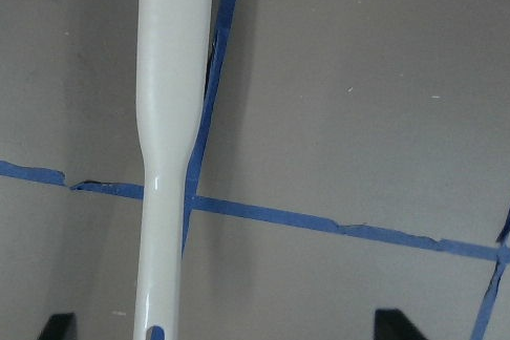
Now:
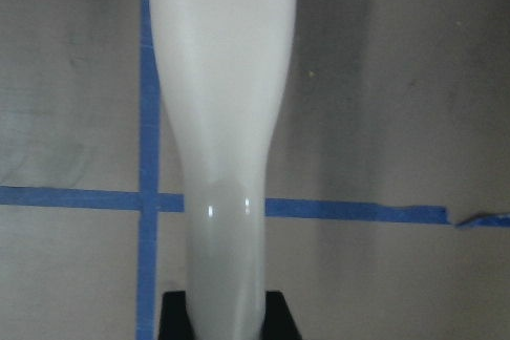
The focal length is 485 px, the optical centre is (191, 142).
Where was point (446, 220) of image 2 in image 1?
[63, 183]
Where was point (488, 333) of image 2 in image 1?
[100, 282]
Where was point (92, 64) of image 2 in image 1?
out of view
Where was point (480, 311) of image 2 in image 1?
[92, 262]
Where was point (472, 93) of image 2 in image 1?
[79, 86]
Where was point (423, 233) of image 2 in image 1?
[45, 190]
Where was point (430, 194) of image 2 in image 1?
[49, 160]
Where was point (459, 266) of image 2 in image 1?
[74, 221]
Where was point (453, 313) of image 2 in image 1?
[71, 260]
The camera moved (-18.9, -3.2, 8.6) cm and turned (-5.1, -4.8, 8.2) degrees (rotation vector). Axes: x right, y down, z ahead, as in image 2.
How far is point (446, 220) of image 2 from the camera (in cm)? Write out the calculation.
Same point in image 1: (63, 183)
Lens distortion: small
Without the rotation = (63, 183) rotated by (5.1, 4.8, -8.2) degrees = (110, 154)
Shift in x = 110 - 446 = -336 px
Pixels from centre = 110 - 191 = -81 px
Depth = (focal length * move right - pixels from centre * move ahead) / shift = (485 * (-18.9) - (-81) * 8.6) / (-336) = (-9166.5 - (-696.6)) / (-336) = -8469.9 / (-336) = 25.2 cm
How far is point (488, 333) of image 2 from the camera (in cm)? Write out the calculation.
Same point in image 1: (100, 282)
Lens distortion: small
Without the rotation = (100, 282) rotated by (5.1, 4.8, -8.2) degrees = (160, 243)
Shift in x = 160 - 488 = -328 px
Pixels from centre = 160 - 191 = -31 px
Depth = (focal length * move right - pixels from centre * move ahead) / shift = (485 * (-18.9) - (-31) * 8.6) / (-328) = (-9166.5 - (-266.6)) / (-328) = -8899.9 / (-328) = 27.1 cm
